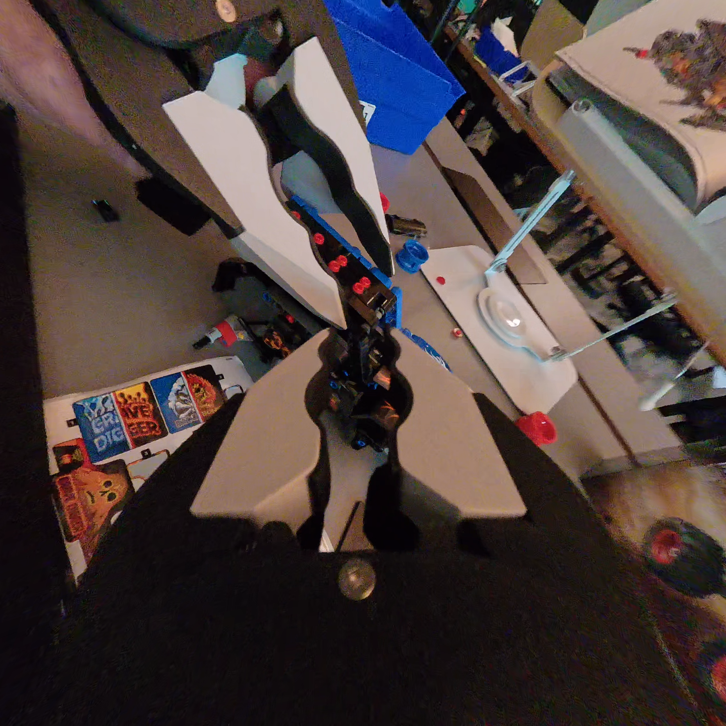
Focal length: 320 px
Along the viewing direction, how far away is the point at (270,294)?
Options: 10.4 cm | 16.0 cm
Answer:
16.0 cm
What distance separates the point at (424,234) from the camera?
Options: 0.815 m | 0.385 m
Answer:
0.385 m
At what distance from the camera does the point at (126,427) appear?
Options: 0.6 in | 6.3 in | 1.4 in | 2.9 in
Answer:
6.3 in
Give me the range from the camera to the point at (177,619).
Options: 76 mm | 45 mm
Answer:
45 mm
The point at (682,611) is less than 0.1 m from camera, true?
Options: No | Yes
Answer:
No
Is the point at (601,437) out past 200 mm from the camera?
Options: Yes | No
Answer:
Yes
